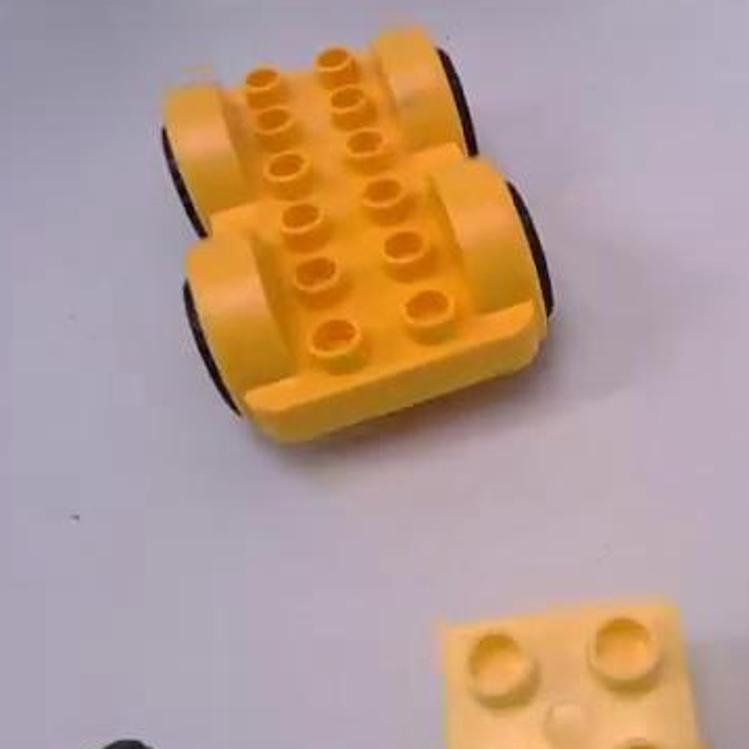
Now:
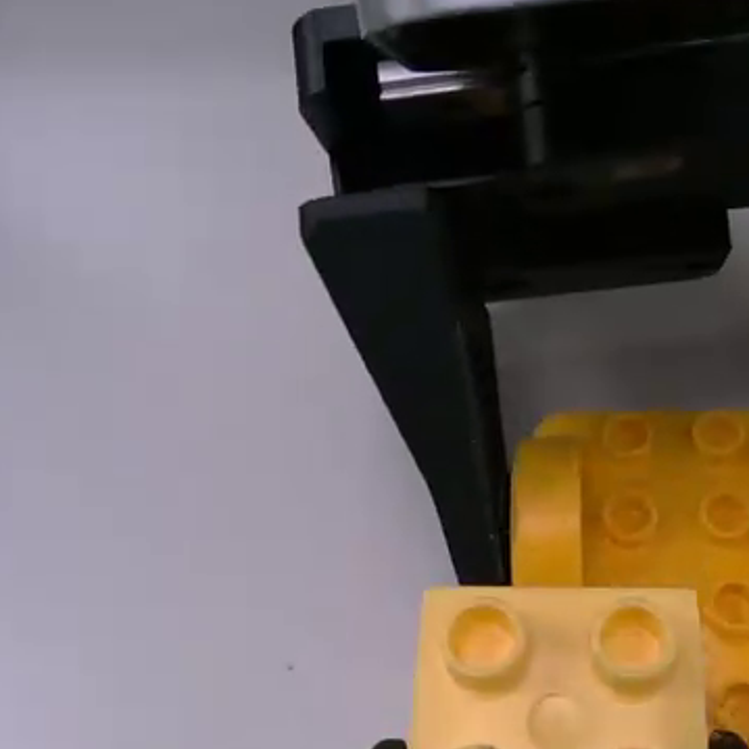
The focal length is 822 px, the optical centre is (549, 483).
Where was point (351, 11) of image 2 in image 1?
out of view
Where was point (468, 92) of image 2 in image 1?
out of view
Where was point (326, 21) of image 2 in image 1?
out of view
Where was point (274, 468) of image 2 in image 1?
[42, 222]
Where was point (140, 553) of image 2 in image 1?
out of view
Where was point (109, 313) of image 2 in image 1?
out of view
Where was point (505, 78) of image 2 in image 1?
out of view
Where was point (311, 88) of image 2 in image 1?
out of view
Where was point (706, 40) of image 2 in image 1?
out of view
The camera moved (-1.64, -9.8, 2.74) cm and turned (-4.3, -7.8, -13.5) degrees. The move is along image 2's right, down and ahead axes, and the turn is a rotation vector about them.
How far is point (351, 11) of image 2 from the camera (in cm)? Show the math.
In image 1: out of view, so can't triangulate
Depth ≈ 11.6 cm
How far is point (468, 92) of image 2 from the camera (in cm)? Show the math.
In image 1: out of view, so can't triangulate
Depth ≈ 12.0 cm
